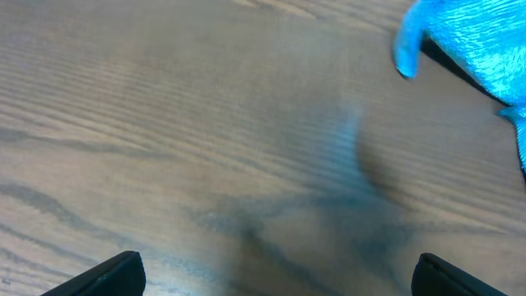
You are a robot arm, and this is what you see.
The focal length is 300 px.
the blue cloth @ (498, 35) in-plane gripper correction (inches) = right by 7.1, up by 2.4
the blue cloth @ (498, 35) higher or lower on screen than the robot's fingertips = higher
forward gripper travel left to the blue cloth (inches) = 7.4
